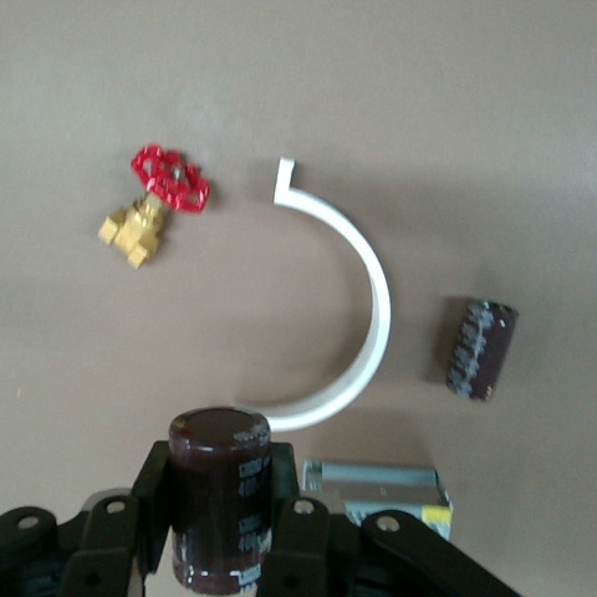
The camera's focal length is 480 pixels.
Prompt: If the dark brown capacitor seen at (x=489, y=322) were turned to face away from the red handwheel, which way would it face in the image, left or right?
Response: right

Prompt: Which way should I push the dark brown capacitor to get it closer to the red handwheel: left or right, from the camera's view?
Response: left

